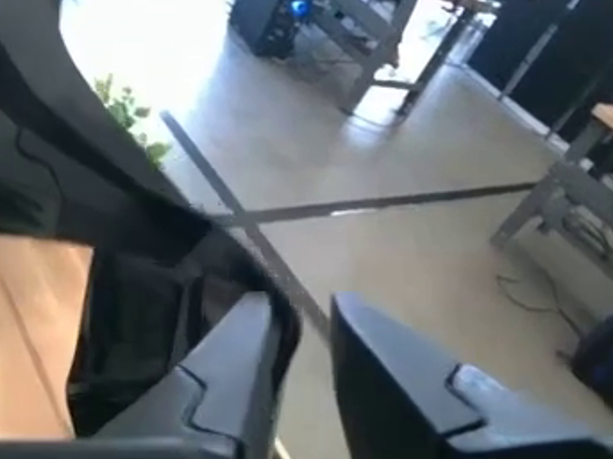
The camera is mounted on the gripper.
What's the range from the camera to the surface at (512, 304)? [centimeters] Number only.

274.5

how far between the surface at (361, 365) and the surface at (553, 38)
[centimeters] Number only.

544.5

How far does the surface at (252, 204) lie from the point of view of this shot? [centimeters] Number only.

240.7

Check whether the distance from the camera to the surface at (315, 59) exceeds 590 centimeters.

No

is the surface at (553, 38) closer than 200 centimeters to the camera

No

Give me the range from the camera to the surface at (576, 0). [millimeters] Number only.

4745

